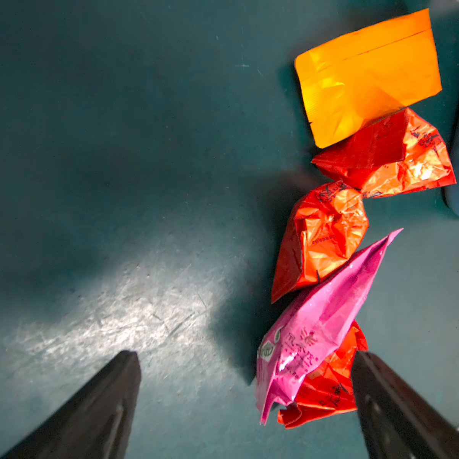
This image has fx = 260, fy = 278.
Where does the orange tea bag near (371, 72) sit laterally compared with the fingertips?
Close to 80 mm to the right.
In image terms, is the pink packet near (310, 329) left of the end effector?
no
Looking through the gripper camera, what's the vertical distance between the gripper's aim line and the orange tea bag near (371, 72)?
Moving 95 mm up aligns it.
Tell me the along-axis distance from the gripper's tips to the pink packet near (310, 329).
46 mm more.
